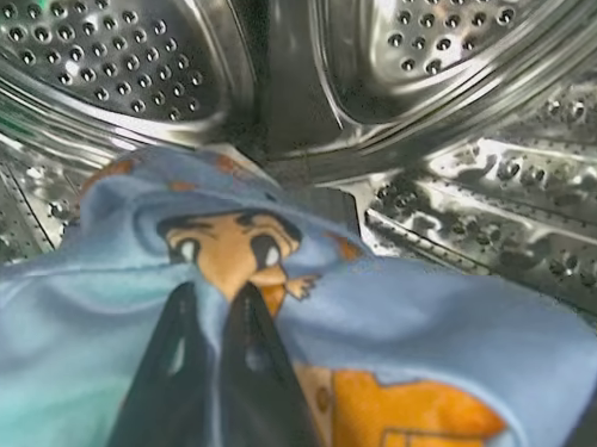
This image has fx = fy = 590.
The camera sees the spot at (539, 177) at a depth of 0.353 m.
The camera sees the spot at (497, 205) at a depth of 0.368 m.
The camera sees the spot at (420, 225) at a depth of 0.405 m.
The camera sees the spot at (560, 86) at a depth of 0.360 m.
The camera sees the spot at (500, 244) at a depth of 0.353 m.
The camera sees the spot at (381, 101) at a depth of 0.411 m.
